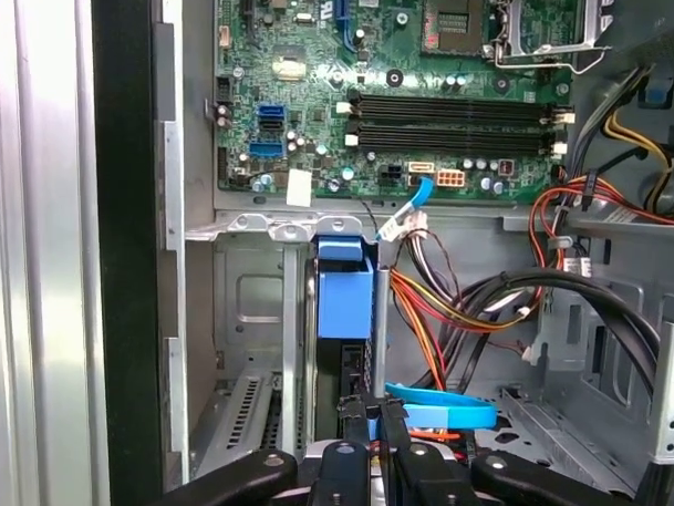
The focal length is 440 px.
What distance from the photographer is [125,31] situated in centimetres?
13.9

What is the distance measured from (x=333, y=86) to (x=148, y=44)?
0.559 ft

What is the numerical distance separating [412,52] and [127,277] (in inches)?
9.38

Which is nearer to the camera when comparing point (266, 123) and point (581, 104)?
point (266, 123)

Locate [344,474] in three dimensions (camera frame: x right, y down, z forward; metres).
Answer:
(0.002, 0.051, 0.099)

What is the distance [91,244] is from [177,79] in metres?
0.215

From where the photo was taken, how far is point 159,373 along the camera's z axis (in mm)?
154

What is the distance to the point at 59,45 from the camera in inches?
11.81

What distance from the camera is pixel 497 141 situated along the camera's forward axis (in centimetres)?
29.9

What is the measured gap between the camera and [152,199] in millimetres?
146

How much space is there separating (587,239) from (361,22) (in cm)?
20.5

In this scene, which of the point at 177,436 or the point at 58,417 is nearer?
the point at 177,436

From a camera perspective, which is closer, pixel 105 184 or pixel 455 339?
pixel 105 184

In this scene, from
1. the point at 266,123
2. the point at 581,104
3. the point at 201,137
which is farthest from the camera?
the point at 581,104

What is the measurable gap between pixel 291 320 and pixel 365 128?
165 millimetres

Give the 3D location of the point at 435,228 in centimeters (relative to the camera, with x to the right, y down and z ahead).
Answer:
(7.2, -1.8, 31.8)

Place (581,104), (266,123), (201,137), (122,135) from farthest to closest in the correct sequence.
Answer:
(581,104), (266,123), (201,137), (122,135)

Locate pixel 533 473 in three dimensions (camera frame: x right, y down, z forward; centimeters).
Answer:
(4.7, 5.2, 10.2)

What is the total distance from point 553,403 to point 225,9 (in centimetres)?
35.7

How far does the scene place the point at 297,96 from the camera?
0.293 meters

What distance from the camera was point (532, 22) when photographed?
29.6 centimetres

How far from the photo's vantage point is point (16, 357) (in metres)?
0.322

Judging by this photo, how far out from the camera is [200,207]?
26.9 cm
